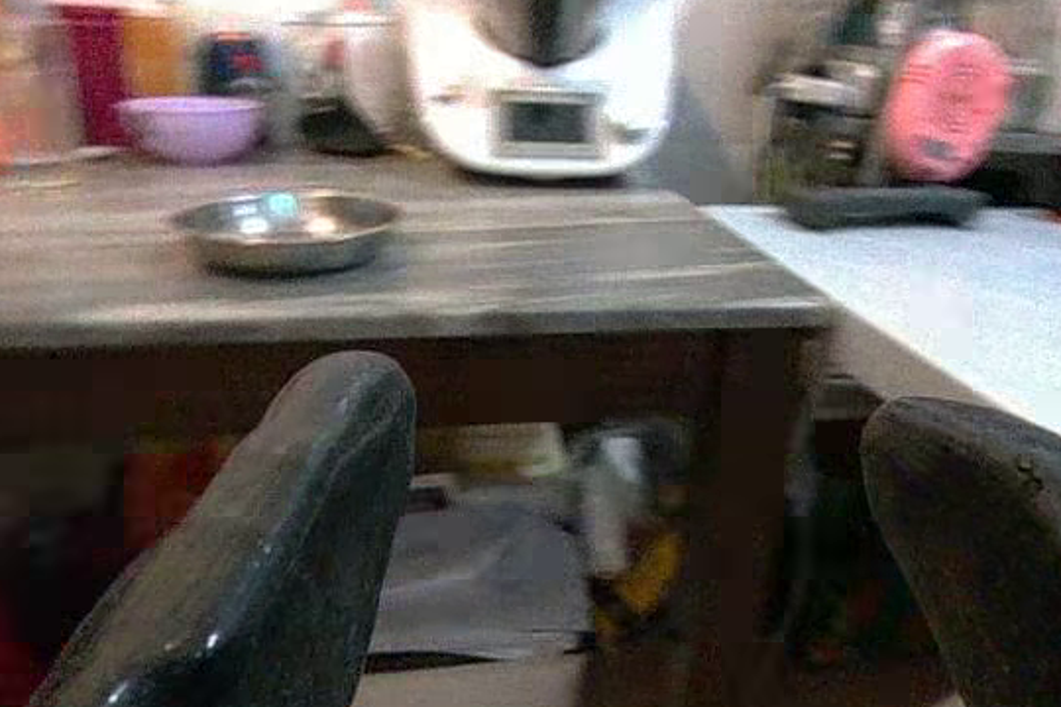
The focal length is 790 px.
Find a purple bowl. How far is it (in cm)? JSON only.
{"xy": [195, 132], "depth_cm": 85.4}
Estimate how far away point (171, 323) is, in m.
0.459
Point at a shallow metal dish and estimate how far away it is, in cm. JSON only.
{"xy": [344, 242], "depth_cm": 52.5}
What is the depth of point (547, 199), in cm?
80.9
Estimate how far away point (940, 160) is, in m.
0.849
